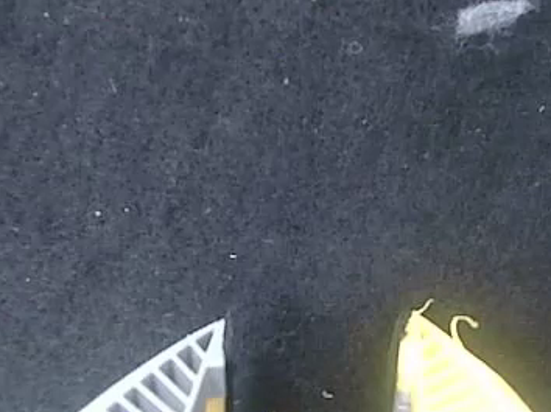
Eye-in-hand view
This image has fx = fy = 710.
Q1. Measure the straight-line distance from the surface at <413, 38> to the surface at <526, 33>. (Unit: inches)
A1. Approximately 0.8 inches.

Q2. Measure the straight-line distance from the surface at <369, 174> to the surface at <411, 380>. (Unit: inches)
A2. Approximately 1.8 inches.

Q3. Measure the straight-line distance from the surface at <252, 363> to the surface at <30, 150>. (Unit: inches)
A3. Approximately 2.5 inches.

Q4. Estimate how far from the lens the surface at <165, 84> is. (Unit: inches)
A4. Approximately 5.8 inches.

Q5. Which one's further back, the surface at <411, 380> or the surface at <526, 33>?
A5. The surface at <526, 33>.

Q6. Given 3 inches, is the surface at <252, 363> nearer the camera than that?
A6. No.

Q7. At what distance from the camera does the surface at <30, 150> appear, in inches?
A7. Approximately 5.9 inches.

